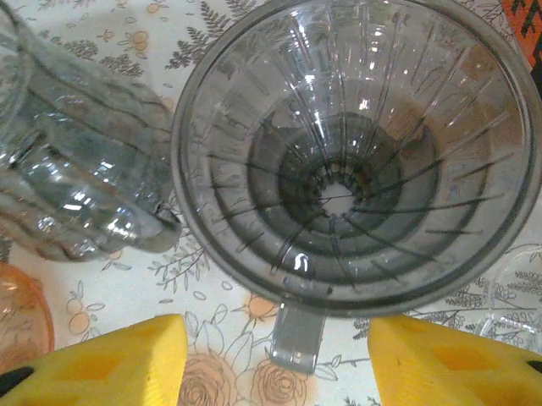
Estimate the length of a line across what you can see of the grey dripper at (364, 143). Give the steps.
True size ≈ 10.5 cm
Edges: (197, 239), (519, 56)
Apparent size = √((519 - 197)² + (239 - 56)²) = 370 px
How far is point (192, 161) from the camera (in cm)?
10.5
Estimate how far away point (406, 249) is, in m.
0.100
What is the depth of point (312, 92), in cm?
12.5
